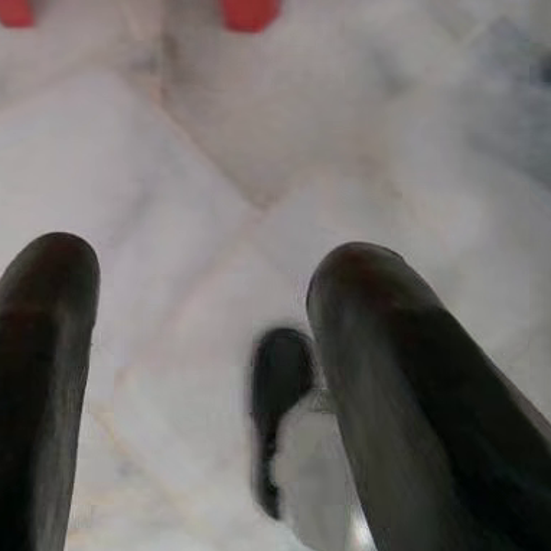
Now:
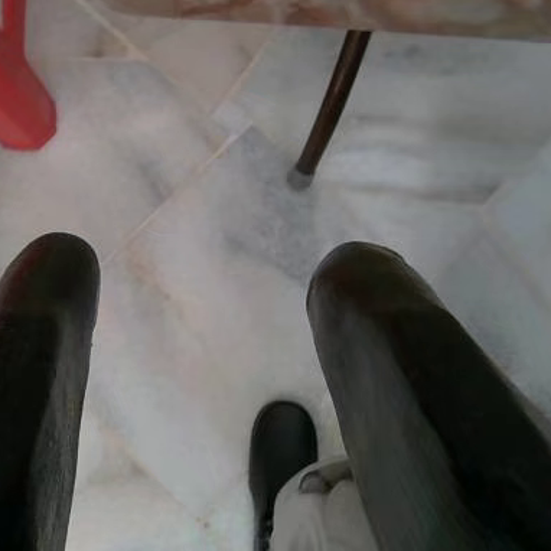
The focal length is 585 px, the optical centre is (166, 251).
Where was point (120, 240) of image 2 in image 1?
[349, 132]
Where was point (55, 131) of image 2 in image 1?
[281, 14]
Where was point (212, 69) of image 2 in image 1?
out of view
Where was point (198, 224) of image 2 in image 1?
[436, 119]
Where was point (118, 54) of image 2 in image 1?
out of view
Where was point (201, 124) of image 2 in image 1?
[444, 12]
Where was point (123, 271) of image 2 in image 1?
[352, 165]
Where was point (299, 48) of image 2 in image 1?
out of view
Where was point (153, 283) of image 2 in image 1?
[384, 179]
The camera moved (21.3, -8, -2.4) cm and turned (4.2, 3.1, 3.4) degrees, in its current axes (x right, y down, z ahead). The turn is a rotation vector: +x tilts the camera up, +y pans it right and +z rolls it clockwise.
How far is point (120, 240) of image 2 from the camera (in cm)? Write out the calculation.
Match in image 1: (349, 132)
Lens distortion: small
Without the rotation = (349, 132) rotated by (-4.2, -3.1, -3.4) degrees = (307, 168)
Disparity in x = 307 - 120 = 187 px
Pixels from centre = 307 - 166 = 141 px
Depth = (focal length * move right - pixels from centre * move ahead) / disparity = (585 * 21.3 - 141 * (-2.4)) / 187 = (12460.5 - (-338.4)) / 187 = 12798.9 / 187 = 68.4 cm
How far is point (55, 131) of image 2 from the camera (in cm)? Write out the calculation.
Match in image 1: (281, 14)
Lens distortion: small
Without the rotation = (281, 14) rotated by (-4.2, -3.1, -3.4) degrees = (233, 59)
Disparity in x = 233 - 55 = 178 px
Pixels from centre = 233 - 166 = 67 px
Depth = (focal length * move right - pixels from centre * move ahead) / disparity = (585 * 21.3 - 67 * (-2.4)) / 178 = (12460.5 - (-160.8)) / 178 = 12621.3 / 178 = 70.9 cm
